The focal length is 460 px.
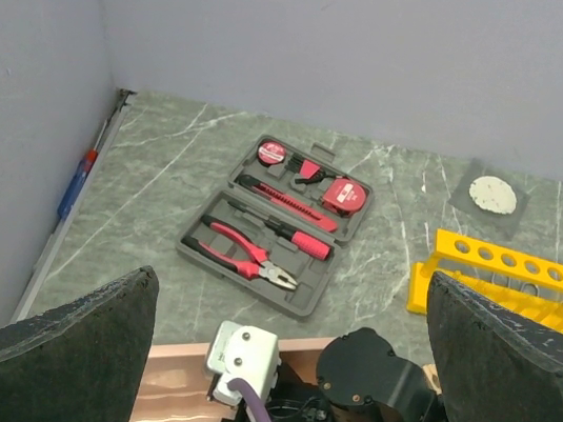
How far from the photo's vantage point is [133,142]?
2.346 feet

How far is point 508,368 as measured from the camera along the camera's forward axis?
0.272ft

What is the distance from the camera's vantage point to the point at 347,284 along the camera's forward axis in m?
0.625

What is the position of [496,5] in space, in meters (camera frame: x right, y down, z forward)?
(0.287, -0.274, 0.593)

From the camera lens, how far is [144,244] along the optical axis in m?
0.617

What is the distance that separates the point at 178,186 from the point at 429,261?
0.375 meters

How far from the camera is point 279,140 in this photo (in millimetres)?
740

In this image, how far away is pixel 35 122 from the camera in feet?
1.828

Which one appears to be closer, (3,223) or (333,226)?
(3,223)

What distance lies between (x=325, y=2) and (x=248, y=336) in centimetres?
48.9

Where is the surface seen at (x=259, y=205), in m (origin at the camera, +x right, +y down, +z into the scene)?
(-0.030, -0.007, 0.652)

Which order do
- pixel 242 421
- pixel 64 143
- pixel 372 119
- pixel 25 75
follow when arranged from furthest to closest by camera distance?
pixel 372 119 > pixel 64 143 > pixel 25 75 > pixel 242 421

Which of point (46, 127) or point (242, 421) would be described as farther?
point (46, 127)

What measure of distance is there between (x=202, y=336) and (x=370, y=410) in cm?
31.7

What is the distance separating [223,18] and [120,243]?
1.153 feet

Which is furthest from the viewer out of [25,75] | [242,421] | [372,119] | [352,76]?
[372,119]

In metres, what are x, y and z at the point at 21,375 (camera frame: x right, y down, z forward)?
(-0.045, 0.029, 0.081)

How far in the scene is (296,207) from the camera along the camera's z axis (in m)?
0.667

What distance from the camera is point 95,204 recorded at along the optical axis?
641mm

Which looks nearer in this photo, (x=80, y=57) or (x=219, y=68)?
(x=80, y=57)

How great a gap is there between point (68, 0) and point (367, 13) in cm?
38.6

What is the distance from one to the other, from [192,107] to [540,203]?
2.059 ft

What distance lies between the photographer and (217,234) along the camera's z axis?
62.3 centimetres
